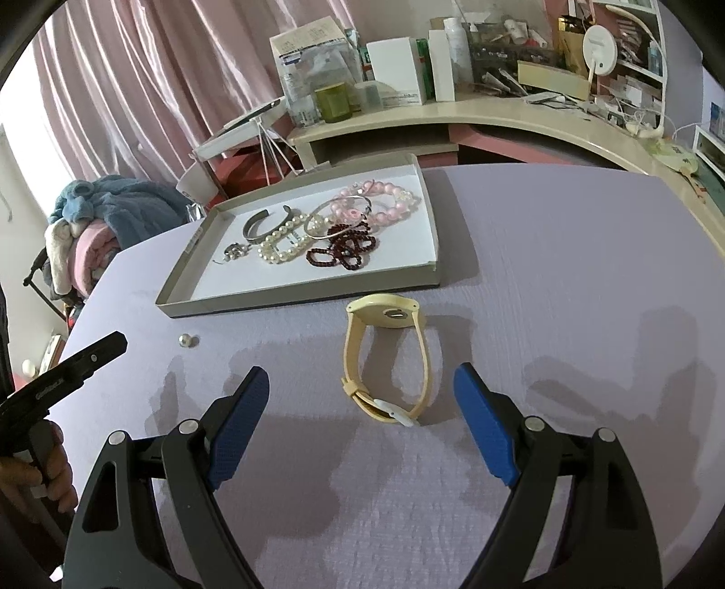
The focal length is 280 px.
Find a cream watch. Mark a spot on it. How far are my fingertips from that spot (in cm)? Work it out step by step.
Where the fingertips would meet: at (364, 372), depth ~ 12.9 cm
Cream watch: at (391, 311), depth ~ 16.8 cm
Ahead = object depth - fingertip depth = 16.8 - 12.9 = 3.9 cm
Right of the fingertips ~ 1.7 cm
Down from the fingertips ~ -2.6 cm
Straight-line distance = sqrt(ahead**2 + right**2 + down**2) = sqrt(3.9**2 + 1.7**2 + (-2.6)**2) = 5.0 cm
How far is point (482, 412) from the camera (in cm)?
8.3
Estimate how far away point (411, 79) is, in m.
0.51
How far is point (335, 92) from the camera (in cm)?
52.6
